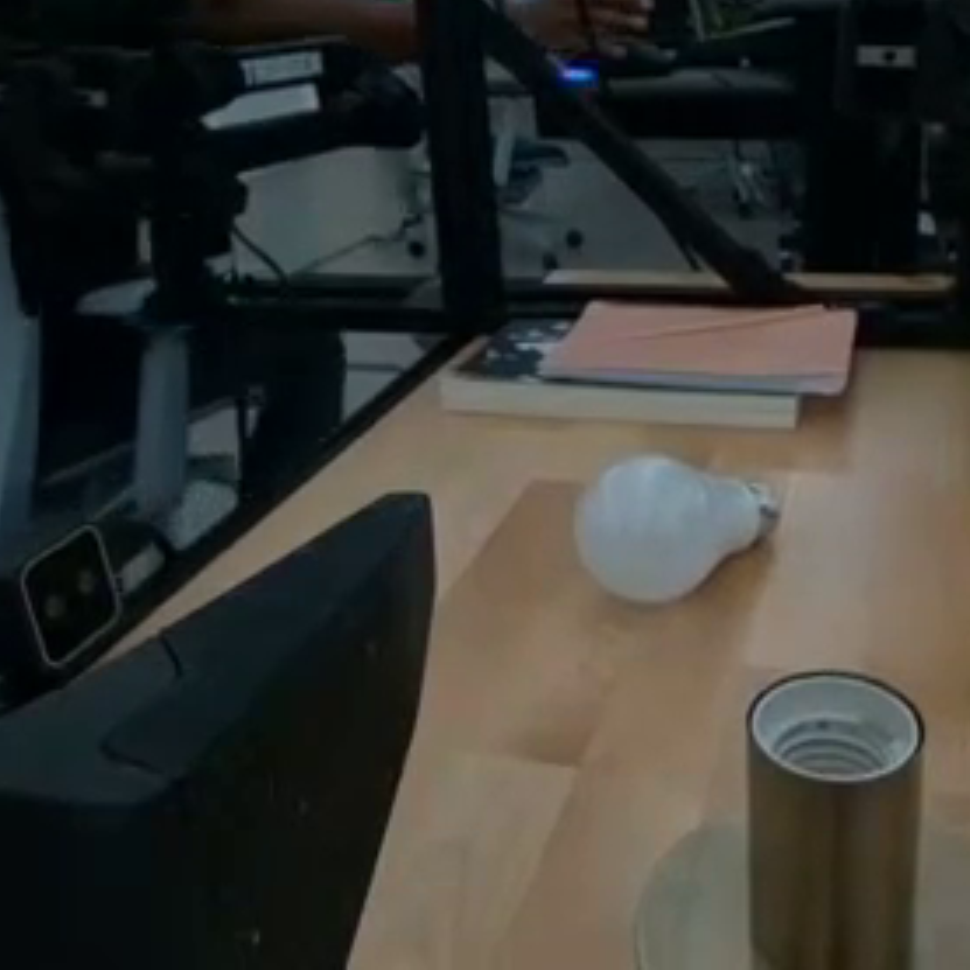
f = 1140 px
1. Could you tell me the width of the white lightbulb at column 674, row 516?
Roughly 6.4 cm
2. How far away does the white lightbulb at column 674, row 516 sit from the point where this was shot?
Roughly 45.2 cm
